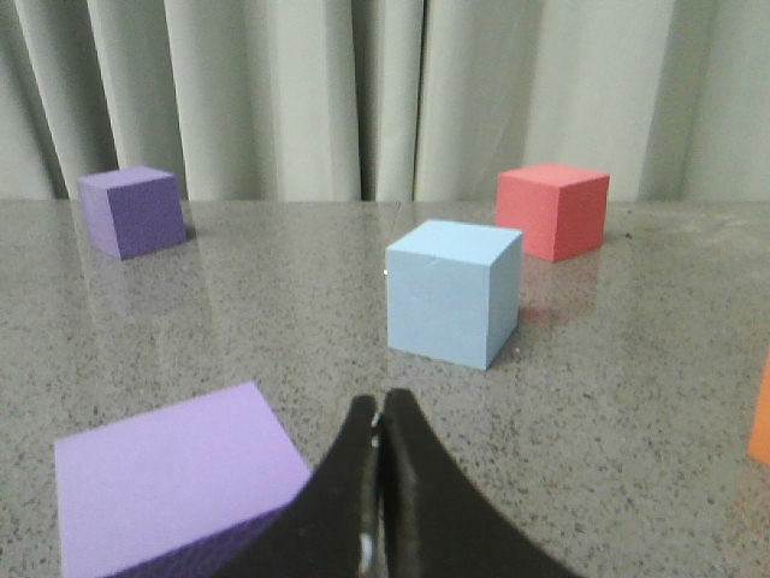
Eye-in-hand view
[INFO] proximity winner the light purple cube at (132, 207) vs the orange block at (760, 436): The orange block.
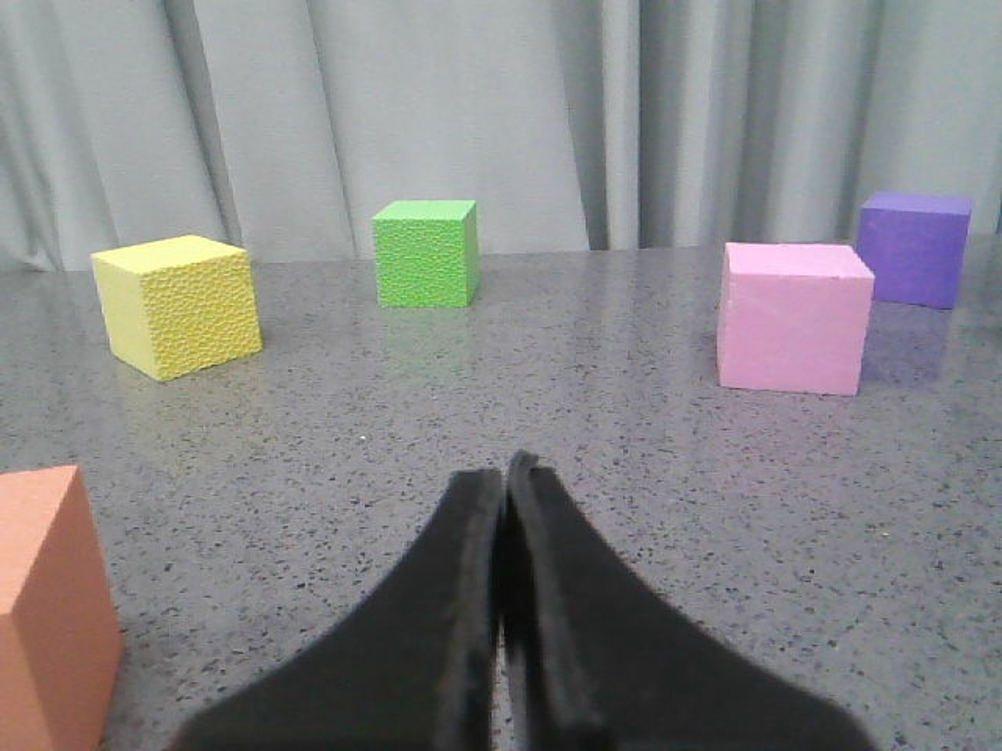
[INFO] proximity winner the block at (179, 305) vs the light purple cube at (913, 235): The block.
